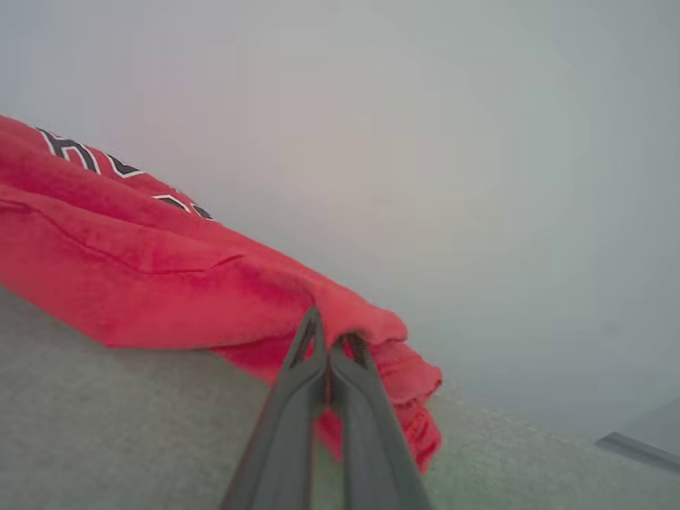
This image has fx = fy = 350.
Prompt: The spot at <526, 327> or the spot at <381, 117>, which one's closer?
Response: The spot at <381, 117>

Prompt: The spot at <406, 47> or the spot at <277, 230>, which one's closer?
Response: The spot at <406, 47>

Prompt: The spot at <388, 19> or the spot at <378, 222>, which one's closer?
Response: The spot at <388, 19>

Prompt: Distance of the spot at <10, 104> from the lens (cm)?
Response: 26.8cm

